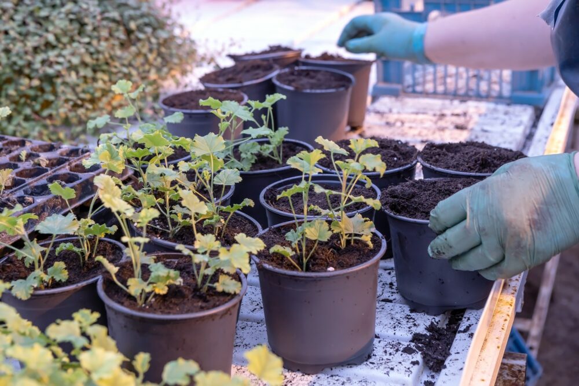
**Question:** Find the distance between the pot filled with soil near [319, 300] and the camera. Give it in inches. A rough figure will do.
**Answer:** 33 inches

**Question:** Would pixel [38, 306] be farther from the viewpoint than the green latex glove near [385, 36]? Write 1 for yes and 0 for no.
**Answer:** 0

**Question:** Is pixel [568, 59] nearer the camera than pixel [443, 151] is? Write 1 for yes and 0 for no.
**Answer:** 1

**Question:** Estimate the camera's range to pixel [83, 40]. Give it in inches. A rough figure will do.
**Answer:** 69 inches

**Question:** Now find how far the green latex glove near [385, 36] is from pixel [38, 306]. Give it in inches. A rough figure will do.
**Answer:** 31 inches

